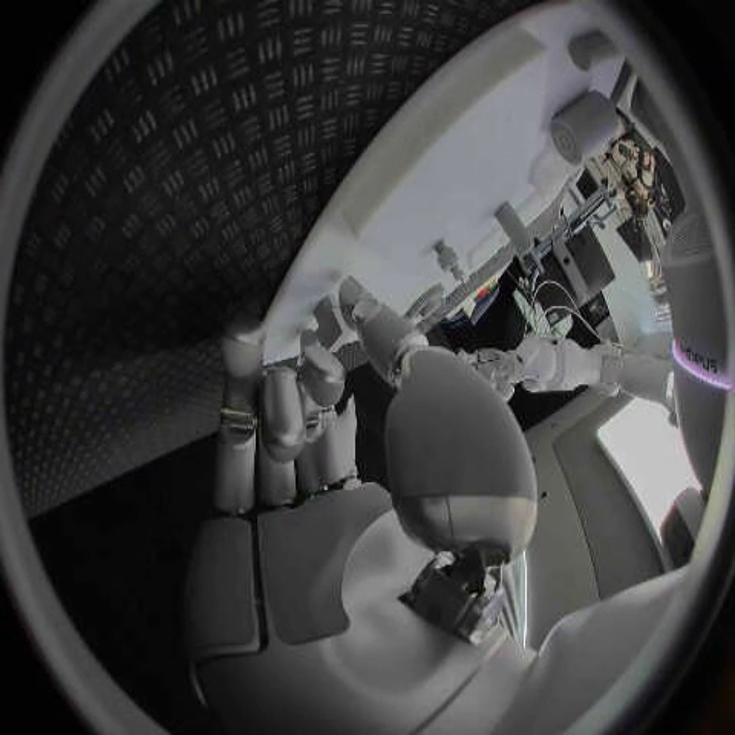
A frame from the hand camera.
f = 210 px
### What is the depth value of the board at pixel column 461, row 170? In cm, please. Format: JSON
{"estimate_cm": 7.1}

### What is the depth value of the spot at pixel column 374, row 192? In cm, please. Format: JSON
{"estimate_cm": 6.8}

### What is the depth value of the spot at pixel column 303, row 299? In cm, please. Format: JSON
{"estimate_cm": 11.7}

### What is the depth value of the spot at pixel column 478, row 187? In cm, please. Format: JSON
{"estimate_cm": 8.9}

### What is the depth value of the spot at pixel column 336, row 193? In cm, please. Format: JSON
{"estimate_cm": 7.5}

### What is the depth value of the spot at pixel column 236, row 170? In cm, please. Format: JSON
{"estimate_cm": 4.5}

